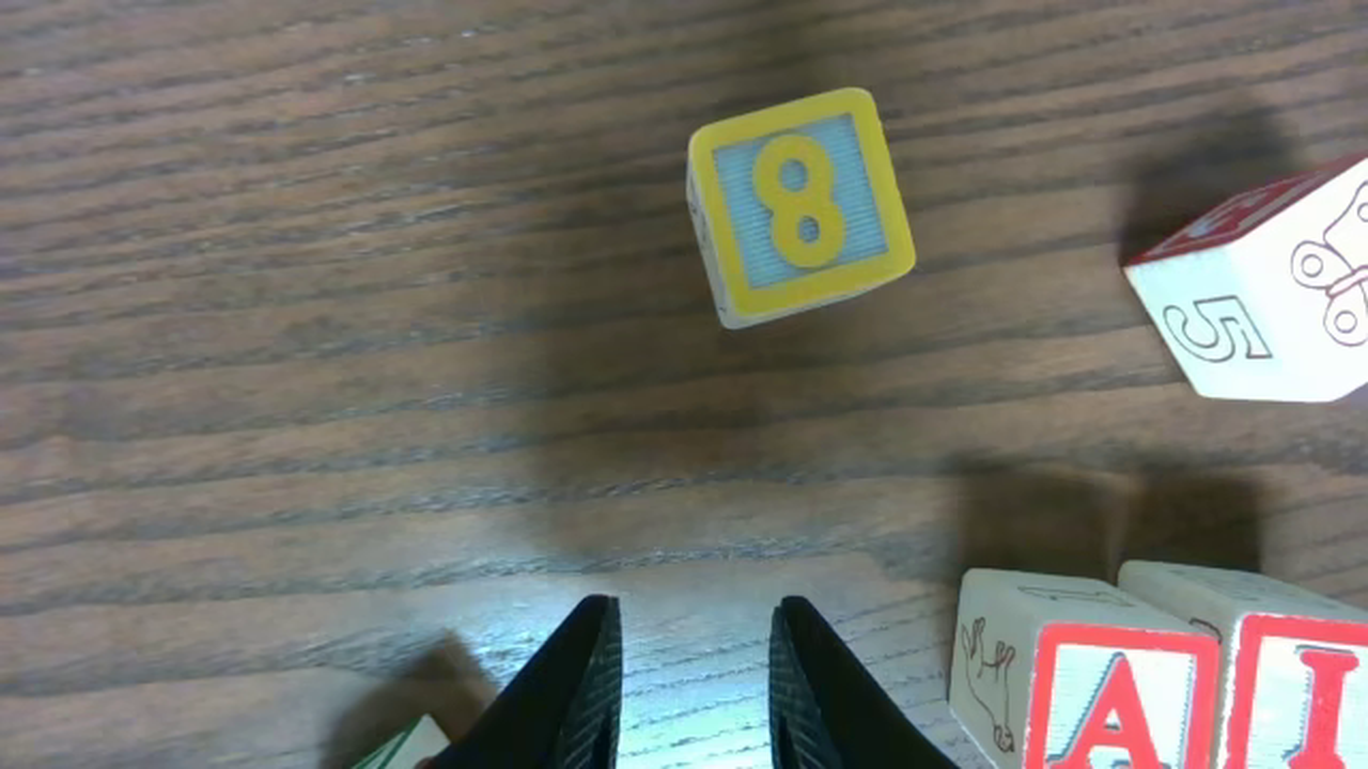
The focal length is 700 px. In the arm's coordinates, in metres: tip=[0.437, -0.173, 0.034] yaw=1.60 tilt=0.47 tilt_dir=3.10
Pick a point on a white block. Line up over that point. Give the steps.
White block: at (1294, 633)
Going straight down, the gripper lands at: (676, 559)
Error right in the picture ≈ 0.097 m
Error up in the picture ≈ -0.004 m
Picture right, in the arm's axes = (cos(yaw), sin(yaw)) = (cos(1.60), sin(1.60)) = (-0.029, 1.000)
Picture up, in the arm's axes = (-sin(yaw), cos(yaw)) = (-1.000, -0.029)
Move = error right × picture right + error up × picture up = 0.097 × (-0.029, 1.000) + (-0.004) × (-1.000, -0.029) = (0.001, 0.097) m
Goal = tip + move = (0.437, -0.173) + (0.001, 0.097) = (0.438, -0.076) m
Distance to move = √(0.001² + 0.097²) = 0.097 m
Already lined up (within 0.02 m)? 0.097 ≥ 0.02, so no
